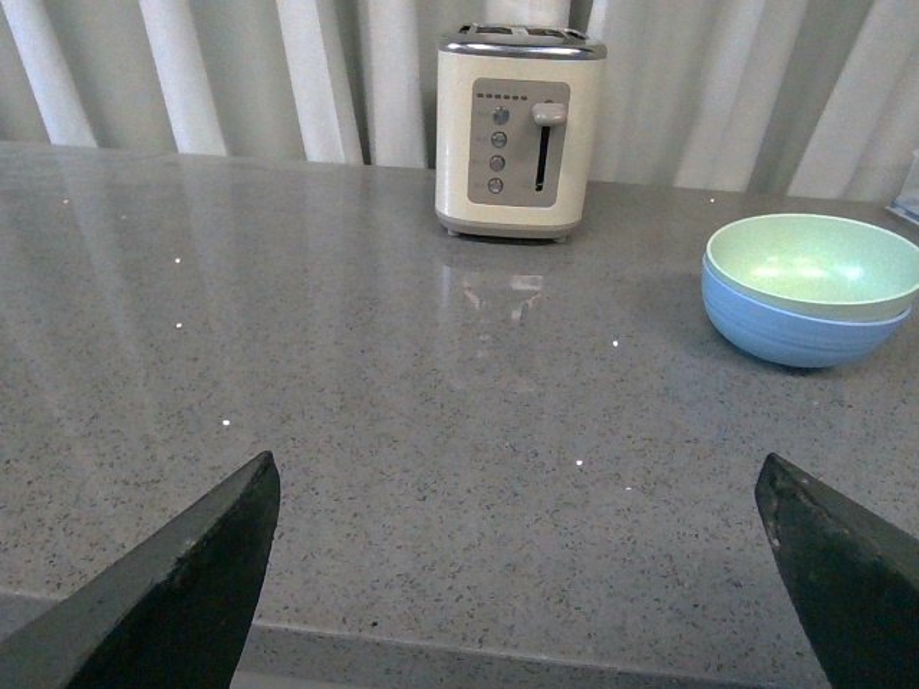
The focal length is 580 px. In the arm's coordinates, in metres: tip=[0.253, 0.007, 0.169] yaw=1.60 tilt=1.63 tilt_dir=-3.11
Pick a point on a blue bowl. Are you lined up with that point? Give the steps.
Blue bowl: pixel (780, 336)
Going straight down, the gripper lands: below the image
Error right in the image: about 0.207 m
Error up in the image: about 0.260 m
Image right, in the arm's axes = (cos(yaw), sin(yaw)) = (cos(1.60), sin(1.60)) = (-0.029, 1.000)
Image up, in the arm's axes = (-sin(yaw), cos(yaw)) = (-1.000, -0.029)
Move = error right * image right + error up * image up = 0.207 * (-0.029, 1.000) + 0.260 * (-1.000, -0.029) = (-0.266, 0.199) m
Goal = tip + move = (0.253, 0.007) + (-0.266, 0.199) = (-0.013, 0.206) m
Distance to move = sqrt((-0.266)^2 + 0.199^2) = 0.332 m
Lined up (within 0.02 m)? 0.332 >= 0.02, so no
